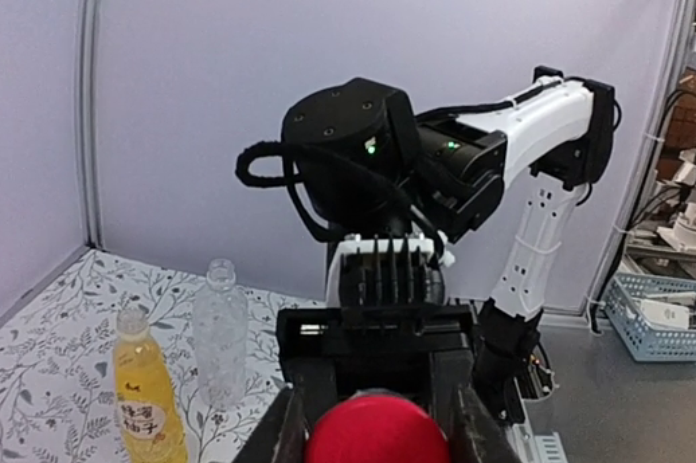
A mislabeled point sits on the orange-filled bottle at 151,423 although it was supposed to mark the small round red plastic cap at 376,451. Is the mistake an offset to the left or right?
left
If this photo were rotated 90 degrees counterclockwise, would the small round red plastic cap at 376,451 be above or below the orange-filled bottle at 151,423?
above
